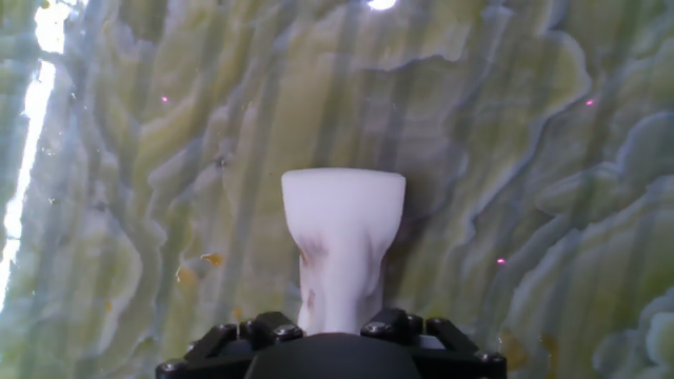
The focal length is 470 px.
the depth at the point at (x=393, y=66) in inches?
~11.4 inches
In this picture, how far from the camera is the point at (x=522, y=99) in inches?
~11.2 inches
So is the point at (x=561, y=141) further from the camera than 8 inches, would you say? Write 1 for yes and 0 for no.
1
What's the depth of the point at (x=447, y=56) in this frame in inches?
~11.3 inches
Tell me the distance from the viewpoint to the point at (x=257, y=54). (in inches)
~11.5 inches
how far away is the point at (x=393, y=66) from the point at (x=193, y=112)
(in inches)
~5.0 inches
What depth does the camera see the point at (x=167, y=47) at in inches?
~11.7 inches
